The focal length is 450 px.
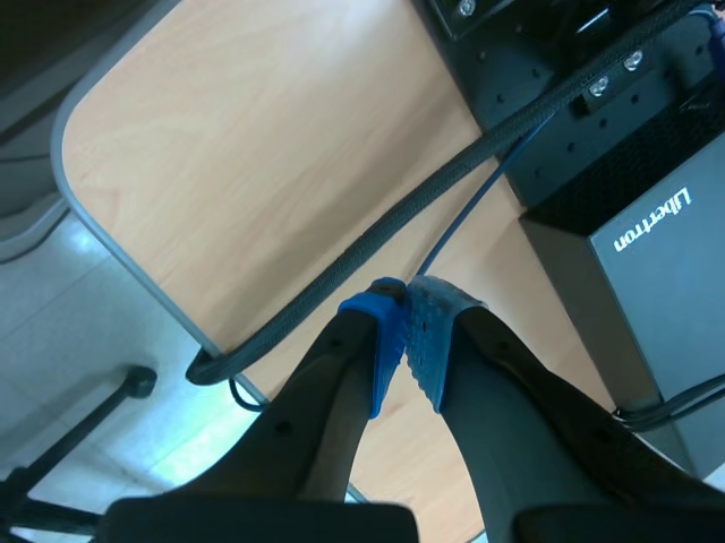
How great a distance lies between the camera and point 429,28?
11.15 inches

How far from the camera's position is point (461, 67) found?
0.29 m

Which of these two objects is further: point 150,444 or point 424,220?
point 150,444

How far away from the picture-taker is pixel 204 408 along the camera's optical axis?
117.3 centimetres

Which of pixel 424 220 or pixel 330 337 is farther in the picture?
pixel 424 220

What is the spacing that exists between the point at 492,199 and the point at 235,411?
1.06 m

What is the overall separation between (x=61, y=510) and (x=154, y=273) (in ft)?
3.38

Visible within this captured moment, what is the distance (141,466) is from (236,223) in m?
1.16

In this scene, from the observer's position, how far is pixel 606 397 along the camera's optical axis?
0.41 meters

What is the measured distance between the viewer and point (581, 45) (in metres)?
0.30

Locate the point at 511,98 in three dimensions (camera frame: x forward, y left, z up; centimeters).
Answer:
(30.7, -10.0, 12.6)

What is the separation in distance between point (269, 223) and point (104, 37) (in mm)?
285

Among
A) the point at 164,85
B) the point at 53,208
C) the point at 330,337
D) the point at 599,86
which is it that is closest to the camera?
the point at 330,337

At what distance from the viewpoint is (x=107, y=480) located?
116.4 centimetres

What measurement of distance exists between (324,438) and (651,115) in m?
0.38

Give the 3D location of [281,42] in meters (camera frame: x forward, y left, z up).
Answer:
(0.268, 0.052, 0.145)

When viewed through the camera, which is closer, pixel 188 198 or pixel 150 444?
pixel 188 198

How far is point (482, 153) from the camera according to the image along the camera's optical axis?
278 millimetres

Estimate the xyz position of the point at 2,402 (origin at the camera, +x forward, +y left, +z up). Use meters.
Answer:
(1.050, 0.867, -0.291)

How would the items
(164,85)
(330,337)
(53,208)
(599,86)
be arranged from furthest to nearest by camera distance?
(53,208) → (599,86) → (164,85) → (330,337)

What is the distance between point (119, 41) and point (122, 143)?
0.06 m

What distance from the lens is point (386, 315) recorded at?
10.9 centimetres

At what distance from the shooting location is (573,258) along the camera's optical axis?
300mm
